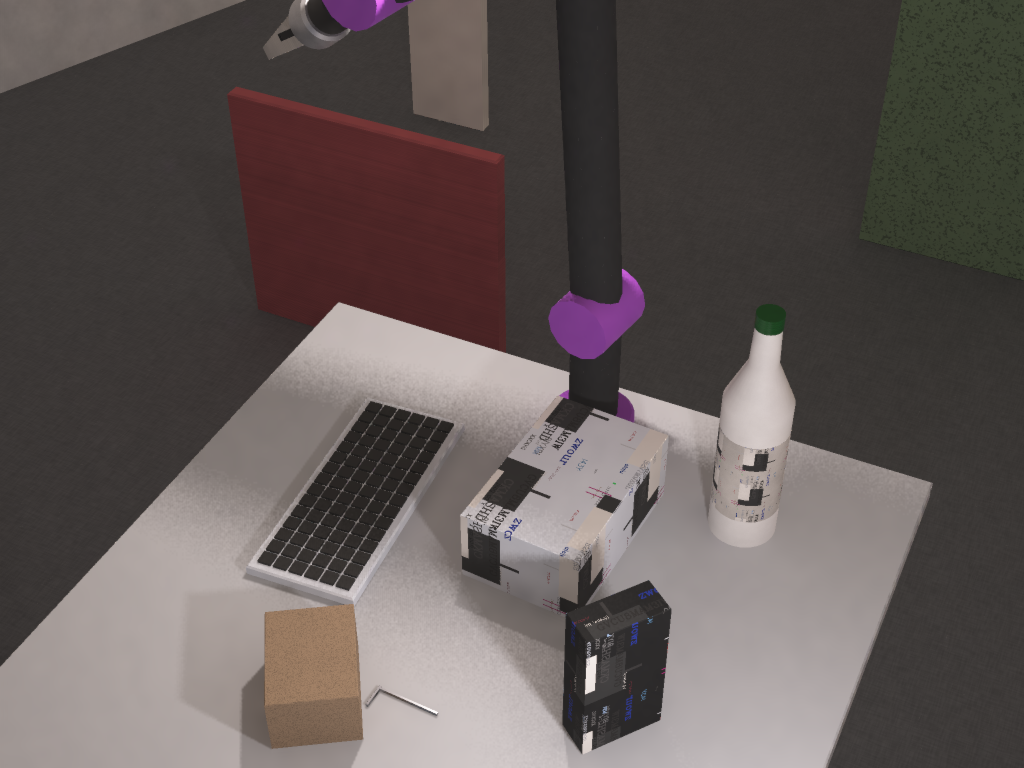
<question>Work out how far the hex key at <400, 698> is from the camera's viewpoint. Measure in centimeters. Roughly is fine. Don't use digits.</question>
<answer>One hundred fifty centimetres</answer>
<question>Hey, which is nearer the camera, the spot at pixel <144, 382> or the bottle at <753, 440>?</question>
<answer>The bottle at <753, 440></answer>
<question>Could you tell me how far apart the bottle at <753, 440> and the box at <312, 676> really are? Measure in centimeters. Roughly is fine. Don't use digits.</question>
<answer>Fifty-one centimetres</answer>
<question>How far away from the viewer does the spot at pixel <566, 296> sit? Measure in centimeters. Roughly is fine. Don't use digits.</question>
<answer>One hundred sixty-five centimetres</answer>
